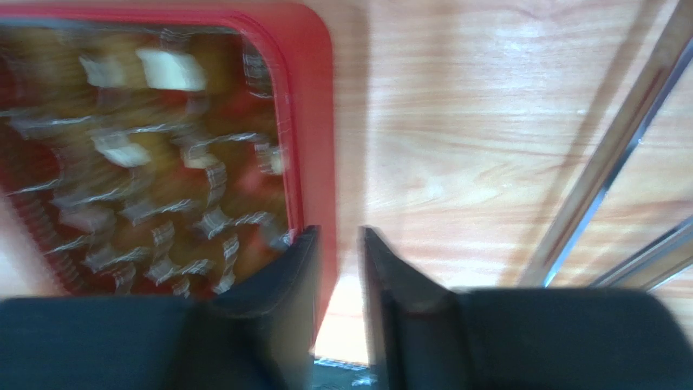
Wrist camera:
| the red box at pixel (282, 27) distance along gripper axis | 4.3 cm |
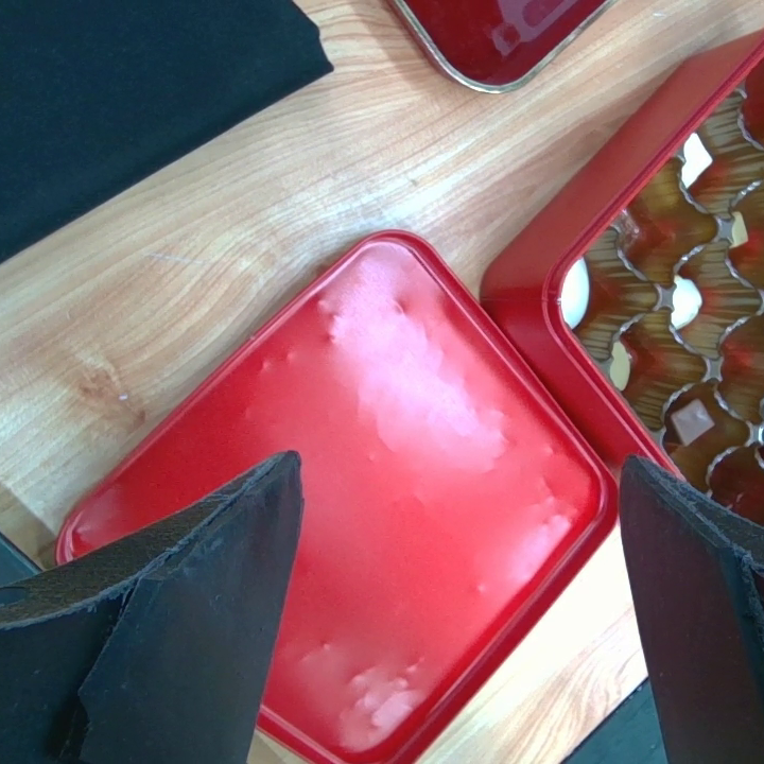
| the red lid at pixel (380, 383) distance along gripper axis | 10.6 cm |
